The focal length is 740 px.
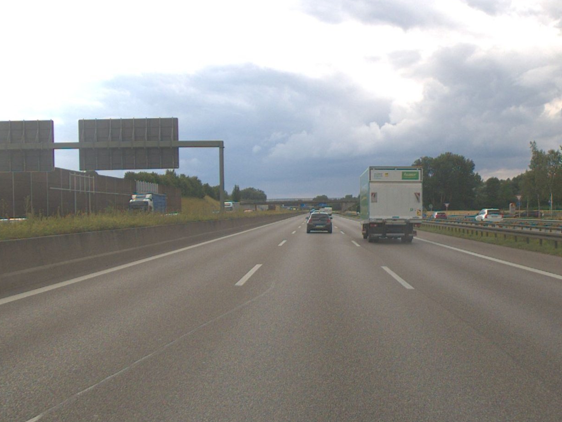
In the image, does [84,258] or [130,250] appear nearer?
[84,258]

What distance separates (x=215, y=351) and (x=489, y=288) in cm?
792

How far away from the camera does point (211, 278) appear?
16850mm

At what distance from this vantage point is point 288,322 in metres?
10.1

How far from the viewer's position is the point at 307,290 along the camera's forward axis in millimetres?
14108

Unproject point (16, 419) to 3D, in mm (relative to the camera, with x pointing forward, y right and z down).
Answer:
(5501, -1893, 1430)

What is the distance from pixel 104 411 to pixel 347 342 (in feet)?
11.7

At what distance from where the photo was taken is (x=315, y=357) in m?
7.69

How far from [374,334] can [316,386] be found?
9.28ft

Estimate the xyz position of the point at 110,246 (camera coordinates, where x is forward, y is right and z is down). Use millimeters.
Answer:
(21970, -4917, 969)

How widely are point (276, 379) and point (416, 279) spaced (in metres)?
10.2

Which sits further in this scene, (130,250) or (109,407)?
(130,250)

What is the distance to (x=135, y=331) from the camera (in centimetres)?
975

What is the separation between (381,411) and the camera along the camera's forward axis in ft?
18.6

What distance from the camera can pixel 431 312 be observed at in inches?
438

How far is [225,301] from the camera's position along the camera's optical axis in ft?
41.1

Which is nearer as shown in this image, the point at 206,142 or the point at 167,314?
the point at 167,314

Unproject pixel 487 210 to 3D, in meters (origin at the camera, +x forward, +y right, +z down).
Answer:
(68.82, 19.42, -0.05)

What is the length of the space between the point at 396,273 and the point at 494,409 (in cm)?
1214

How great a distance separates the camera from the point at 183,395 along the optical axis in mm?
6179

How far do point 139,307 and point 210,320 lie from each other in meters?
2.04

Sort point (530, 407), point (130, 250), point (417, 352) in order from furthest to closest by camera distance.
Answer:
point (130, 250), point (417, 352), point (530, 407)

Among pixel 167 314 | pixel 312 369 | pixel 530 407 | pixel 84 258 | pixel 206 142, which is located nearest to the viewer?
pixel 530 407
